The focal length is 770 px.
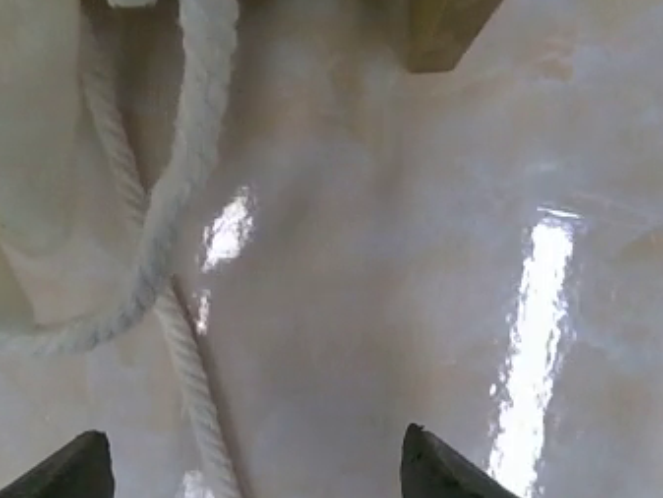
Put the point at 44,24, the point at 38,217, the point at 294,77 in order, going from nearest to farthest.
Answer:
the point at 44,24
the point at 38,217
the point at 294,77

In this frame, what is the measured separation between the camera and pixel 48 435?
190mm

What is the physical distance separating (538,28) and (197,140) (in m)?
0.112

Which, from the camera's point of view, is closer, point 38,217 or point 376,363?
point 38,217

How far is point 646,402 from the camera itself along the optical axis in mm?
186

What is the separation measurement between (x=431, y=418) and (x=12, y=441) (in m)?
0.107

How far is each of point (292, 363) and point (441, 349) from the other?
0.036 m

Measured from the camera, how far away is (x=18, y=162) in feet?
0.322

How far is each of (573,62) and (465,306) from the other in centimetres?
6.0

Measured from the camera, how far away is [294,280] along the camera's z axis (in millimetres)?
187

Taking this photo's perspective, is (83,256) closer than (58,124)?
No

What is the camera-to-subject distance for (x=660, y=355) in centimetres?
18.5

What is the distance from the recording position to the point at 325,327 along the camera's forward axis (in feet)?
0.613

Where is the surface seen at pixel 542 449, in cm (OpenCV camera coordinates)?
(5.1, 4.9, 18.7)

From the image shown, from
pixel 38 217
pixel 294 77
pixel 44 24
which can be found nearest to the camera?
pixel 44 24

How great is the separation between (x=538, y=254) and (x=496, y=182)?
0.77 inches

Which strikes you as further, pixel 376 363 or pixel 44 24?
pixel 376 363

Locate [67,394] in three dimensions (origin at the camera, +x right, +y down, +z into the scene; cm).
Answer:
(-6.7, 3.7, 18.9)

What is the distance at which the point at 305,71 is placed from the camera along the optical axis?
0.185m

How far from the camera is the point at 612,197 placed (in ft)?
0.605

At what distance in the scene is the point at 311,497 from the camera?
188 millimetres

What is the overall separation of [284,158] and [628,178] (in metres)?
0.079

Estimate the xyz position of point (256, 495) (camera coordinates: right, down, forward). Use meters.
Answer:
(-0.019, 0.062, 0.189)
